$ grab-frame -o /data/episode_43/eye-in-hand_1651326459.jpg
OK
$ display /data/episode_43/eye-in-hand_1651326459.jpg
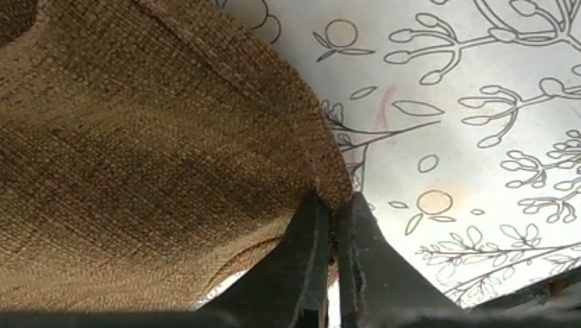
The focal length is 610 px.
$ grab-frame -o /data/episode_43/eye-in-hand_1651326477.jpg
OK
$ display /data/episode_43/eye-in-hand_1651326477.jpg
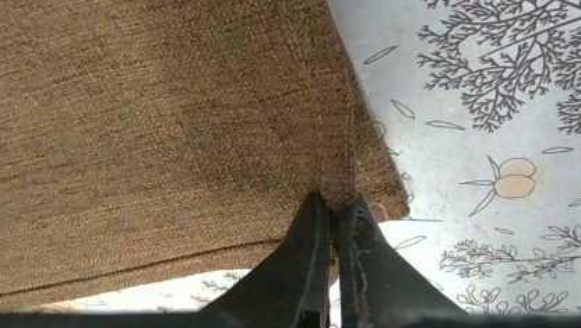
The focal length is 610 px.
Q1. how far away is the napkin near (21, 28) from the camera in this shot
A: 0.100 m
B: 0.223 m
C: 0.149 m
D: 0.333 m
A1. C

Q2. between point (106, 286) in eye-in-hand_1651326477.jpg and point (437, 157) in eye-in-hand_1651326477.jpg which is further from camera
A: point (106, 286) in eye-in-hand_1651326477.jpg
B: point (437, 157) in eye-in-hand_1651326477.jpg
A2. A

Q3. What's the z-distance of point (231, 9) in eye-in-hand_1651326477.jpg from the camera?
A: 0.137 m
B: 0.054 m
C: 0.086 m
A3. A

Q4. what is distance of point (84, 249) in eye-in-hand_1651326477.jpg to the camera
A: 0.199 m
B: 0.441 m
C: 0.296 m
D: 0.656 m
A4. A

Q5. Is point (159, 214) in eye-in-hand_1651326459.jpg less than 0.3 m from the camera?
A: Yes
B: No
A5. A

